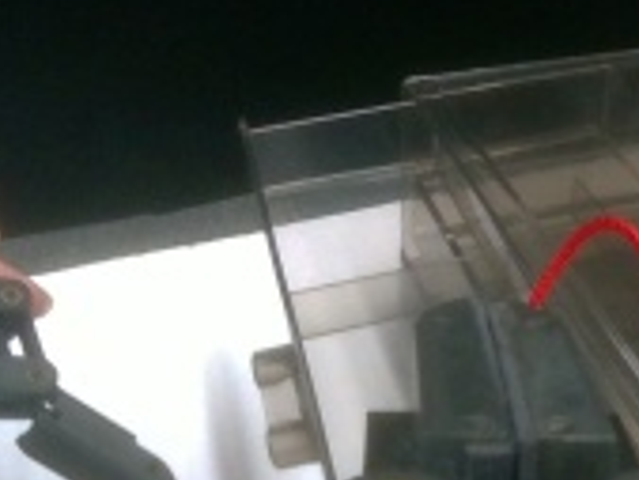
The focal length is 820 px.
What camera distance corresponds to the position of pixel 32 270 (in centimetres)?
132.7

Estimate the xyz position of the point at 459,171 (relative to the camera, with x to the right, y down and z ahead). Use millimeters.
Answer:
(43, -21, 250)

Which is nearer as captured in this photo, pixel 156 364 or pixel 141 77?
pixel 156 364

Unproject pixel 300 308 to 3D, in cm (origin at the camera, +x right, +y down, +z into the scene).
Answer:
(-0.5, 1.9, 22.9)

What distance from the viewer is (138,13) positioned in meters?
1.162

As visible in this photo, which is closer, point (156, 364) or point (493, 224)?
point (493, 224)

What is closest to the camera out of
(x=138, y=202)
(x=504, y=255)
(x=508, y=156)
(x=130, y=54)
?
(x=504, y=255)

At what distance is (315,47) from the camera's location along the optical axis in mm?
1237

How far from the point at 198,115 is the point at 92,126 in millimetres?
153

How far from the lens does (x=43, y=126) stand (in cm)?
125.1

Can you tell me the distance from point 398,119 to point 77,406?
141 mm

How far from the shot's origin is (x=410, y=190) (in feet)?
0.987

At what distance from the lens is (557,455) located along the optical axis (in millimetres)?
74

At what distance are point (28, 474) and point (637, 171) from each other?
240 millimetres

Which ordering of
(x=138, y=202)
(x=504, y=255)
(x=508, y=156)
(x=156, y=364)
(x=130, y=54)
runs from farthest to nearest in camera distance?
(x=138, y=202) > (x=130, y=54) > (x=156, y=364) > (x=508, y=156) > (x=504, y=255)

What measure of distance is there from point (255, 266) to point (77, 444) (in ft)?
0.586

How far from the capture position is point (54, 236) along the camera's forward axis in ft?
4.465

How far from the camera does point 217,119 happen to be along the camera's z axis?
129.8 centimetres

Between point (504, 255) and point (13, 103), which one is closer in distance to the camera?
point (504, 255)

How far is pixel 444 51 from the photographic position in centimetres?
127.5

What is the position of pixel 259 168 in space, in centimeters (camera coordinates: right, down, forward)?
(-1.9, -2.3, 27.8)

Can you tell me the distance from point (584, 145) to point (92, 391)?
0.681ft
